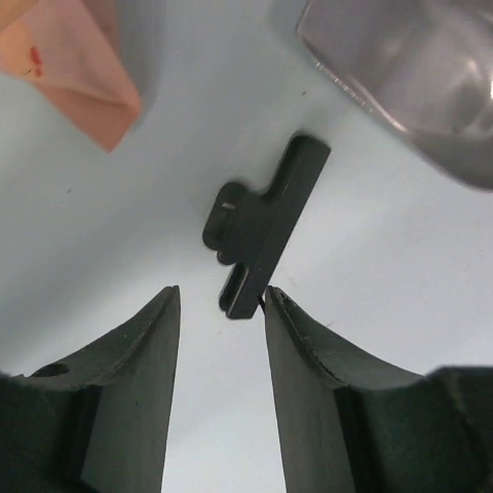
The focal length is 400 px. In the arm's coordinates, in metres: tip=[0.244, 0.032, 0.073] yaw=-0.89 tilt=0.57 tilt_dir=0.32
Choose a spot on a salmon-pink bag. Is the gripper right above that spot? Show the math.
Salmon-pink bag: pixel (57, 45)
Where the gripper would land: (195, 241)
Gap right in the picture ≈ -0.051 m
Gap up in the picture ≈ 0.088 m
Picture right, in the arm's axes = (cos(yaw), sin(yaw)) = (cos(-0.89), sin(-0.89)) = (0.629, -0.777)
Picture up, in the arm's axes = (-sin(yaw), cos(yaw)) = (0.777, 0.629)
Move = gap right × picture right + gap up × picture up = -0.051 × (0.629, -0.777) + 0.088 × (0.777, 0.629) = (0.036, 0.095) m
New position = tip + move = (0.244, 0.032) + (0.036, 0.095) = (0.280, 0.127) m
Distance to move = √(0.036² + 0.095²) = 0.102 m
Lined up (within 0.02 m)? 0.102 ≥ 0.02, so no
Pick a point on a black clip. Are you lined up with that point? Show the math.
Black clip: pixel (251, 225)
Where the gripper would land: (195, 241)
Gap right in the picture ≈ 0.027 m
Gap up in the picture ≈ 0.011 m
Picture right, in the arm's axes = (cos(yaw), sin(yaw)) = (cos(-0.89), sin(-0.89)) = (0.629, -0.777)
Picture up, in the arm's axes = (-sin(yaw), cos(yaw)) = (0.777, 0.629)
Move = gap right × picture right + gap up × picture up = 0.027 × (0.629, -0.777) + 0.011 × (0.777, 0.629) = (0.026, -0.014) m
New position = tip + move = (0.244, 0.032) + (0.026, -0.014) = (0.270, 0.018) m
Distance to move = √(0.026² + (-0.014)²) = 0.030 m
Lined up (within 0.02 m)? 0.030 ≥ 0.02, so no
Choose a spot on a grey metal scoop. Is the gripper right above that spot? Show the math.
Grey metal scoop: pixel (451, 71)
Where the gripper would land: (195, 241)
Gap right in the picture ≈ 0.126 m
Gap up in the picture ≈ 0.081 m
Picture right, in the arm's axes = (cos(yaw), sin(yaw)) = (cos(-0.89), sin(-0.89)) = (0.629, -0.777)
Picture up, in the arm's axes = (-sin(yaw), cos(yaw)) = (0.777, 0.629)
Move = gap right × picture right + gap up × picture up = 0.126 × (0.629, -0.777) + 0.081 × (0.777, 0.629) = (0.142, -0.047) m
New position = tip + move = (0.244, 0.032) + (0.142, -0.047) = (0.386, -0.015) m
Distance to move = √(0.142² + (-0.047)²) = 0.150 m
Lined up (within 0.02 m)? 0.150 ≥ 0.02, so no
